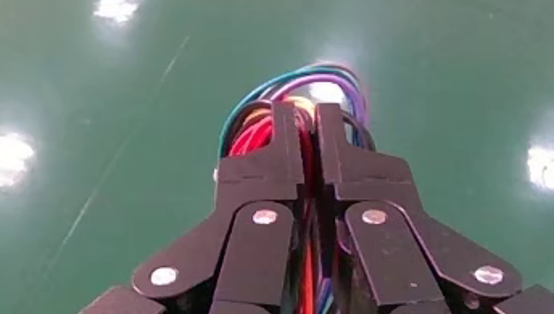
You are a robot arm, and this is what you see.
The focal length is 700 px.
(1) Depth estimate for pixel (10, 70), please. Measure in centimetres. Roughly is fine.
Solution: 192 cm
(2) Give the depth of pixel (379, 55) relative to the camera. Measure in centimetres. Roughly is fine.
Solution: 251 cm
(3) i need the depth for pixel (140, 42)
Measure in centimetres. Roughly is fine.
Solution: 217 cm
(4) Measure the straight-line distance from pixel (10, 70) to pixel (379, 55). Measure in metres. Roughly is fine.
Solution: 1.26 m
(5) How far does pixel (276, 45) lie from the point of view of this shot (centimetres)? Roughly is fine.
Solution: 237 cm
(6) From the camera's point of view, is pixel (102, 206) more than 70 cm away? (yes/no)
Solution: yes
